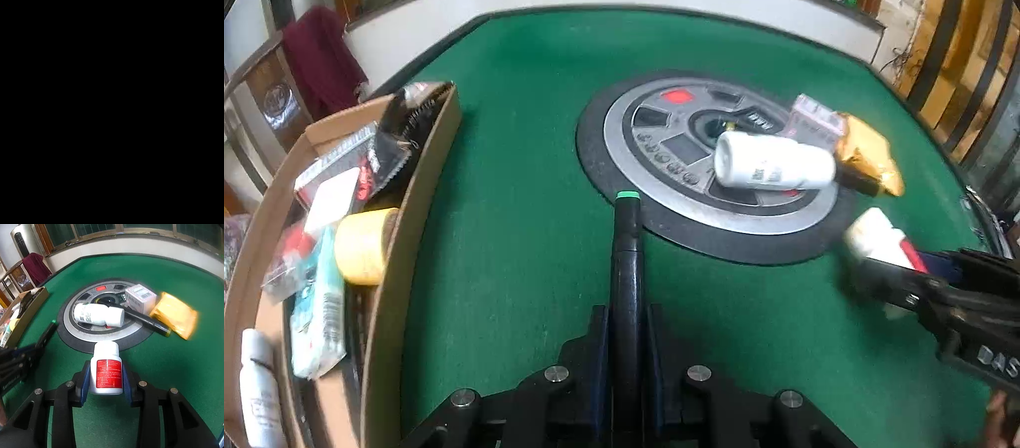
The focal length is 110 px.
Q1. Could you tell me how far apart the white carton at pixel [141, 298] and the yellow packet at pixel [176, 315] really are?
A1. Straight line: 6.3 centimeters.

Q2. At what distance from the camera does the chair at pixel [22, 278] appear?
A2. It's roughly 64.7 centimeters from the lens.

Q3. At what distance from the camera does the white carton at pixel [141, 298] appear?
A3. Depth: 15.7 centimeters.

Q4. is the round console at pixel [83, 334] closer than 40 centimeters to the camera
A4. yes

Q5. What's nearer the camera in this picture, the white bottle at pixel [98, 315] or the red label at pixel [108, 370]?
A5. The red label is the nearer one.

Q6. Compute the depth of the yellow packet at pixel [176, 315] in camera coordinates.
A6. The depth is 14.4 centimeters.

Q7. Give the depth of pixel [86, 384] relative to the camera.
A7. I'd say 8.2 centimeters.

